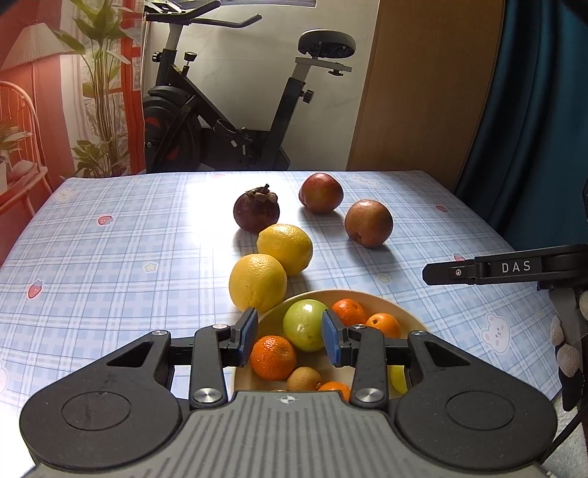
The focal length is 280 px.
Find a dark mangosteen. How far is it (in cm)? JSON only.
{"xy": [256, 209], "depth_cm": 33.9}
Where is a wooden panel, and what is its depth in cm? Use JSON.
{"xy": [430, 84], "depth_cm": 51.5}
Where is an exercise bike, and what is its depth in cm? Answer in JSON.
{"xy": [211, 110], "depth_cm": 99.7}
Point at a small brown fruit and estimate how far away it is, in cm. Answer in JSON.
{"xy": [303, 378], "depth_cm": 18.9}
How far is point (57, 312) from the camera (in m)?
0.224
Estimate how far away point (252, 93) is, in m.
1.198
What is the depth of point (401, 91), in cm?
55.0
